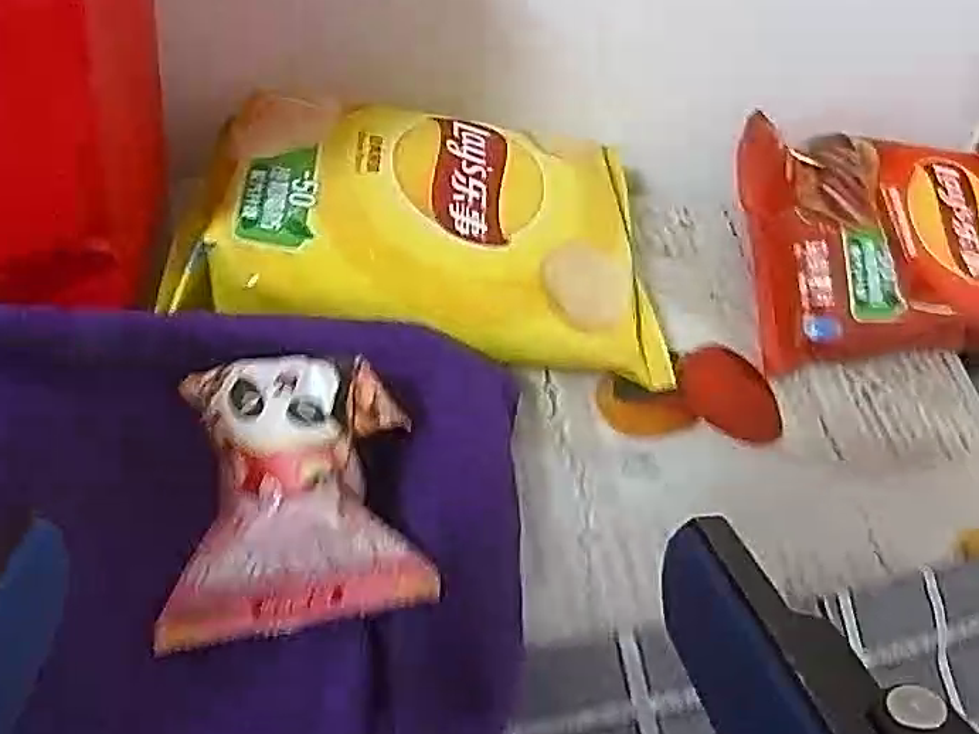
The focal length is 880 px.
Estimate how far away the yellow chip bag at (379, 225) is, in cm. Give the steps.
Actual size ~ 16.6 cm
Opposite edges: (202, 197), (633, 265)
Apparent size = sqrt((633 - 202)**2 + (265 - 197)**2) = 436 px
Distance = focal length * actual size / apparent size = 880 * 16.6 / 436 = 33.5 cm
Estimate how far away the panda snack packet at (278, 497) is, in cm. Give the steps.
Actual size ~ 7.7 cm
Opposite edges: (255, 358), (300, 628)
Apparent size = sqrt((300 - 255)**2 + (628 - 358)**2) = 274 px
Distance = focal length * actual size / apparent size = 880 * 7.7 / 274 = 24.7 cm
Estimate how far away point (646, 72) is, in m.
0.382
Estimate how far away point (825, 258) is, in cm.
34.0
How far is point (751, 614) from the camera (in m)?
0.084
